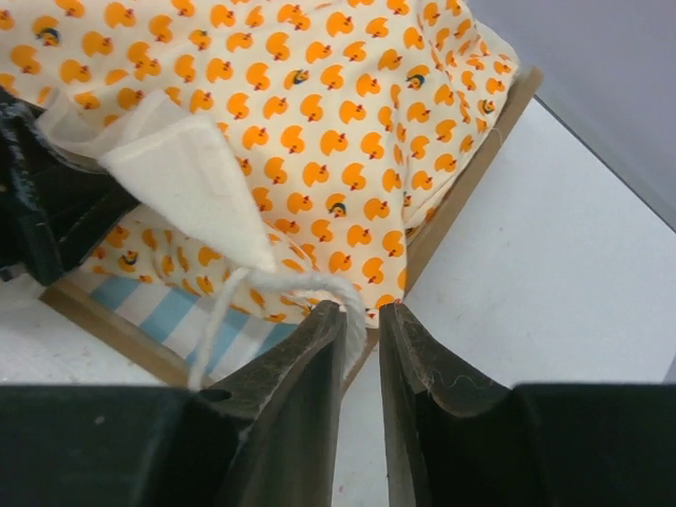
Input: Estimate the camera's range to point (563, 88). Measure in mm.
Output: It's 552 mm away.
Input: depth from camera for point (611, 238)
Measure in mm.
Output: About 536 mm from the camera.
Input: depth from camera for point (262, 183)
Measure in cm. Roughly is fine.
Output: I'd estimate 28 cm.
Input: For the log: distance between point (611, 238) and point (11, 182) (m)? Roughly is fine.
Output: My estimate is 0.58 m.
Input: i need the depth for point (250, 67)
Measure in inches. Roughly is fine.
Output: Depth: 11 in.
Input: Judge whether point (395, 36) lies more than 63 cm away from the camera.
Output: No
